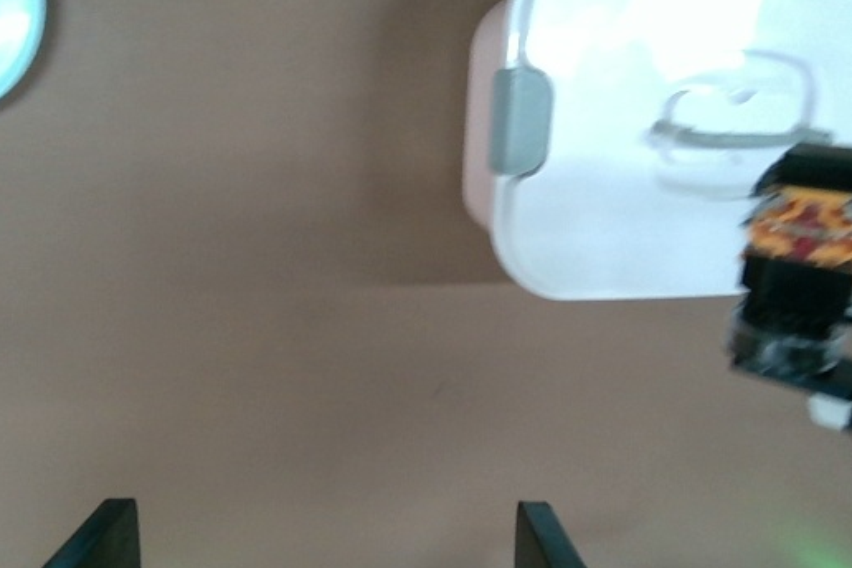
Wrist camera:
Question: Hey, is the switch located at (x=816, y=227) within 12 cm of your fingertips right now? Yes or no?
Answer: no

